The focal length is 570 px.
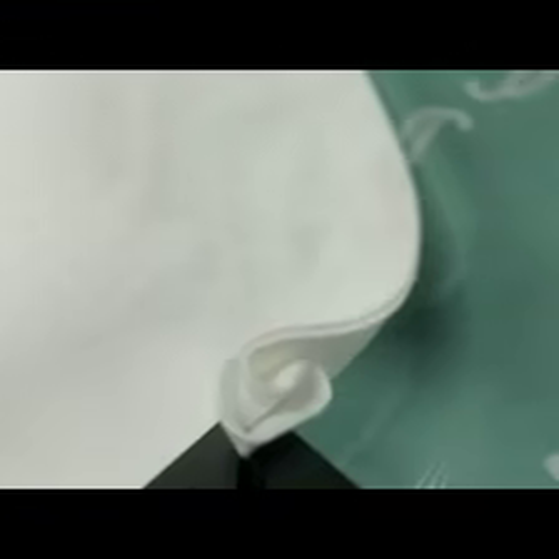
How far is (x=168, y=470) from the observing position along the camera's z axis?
5.54 inches
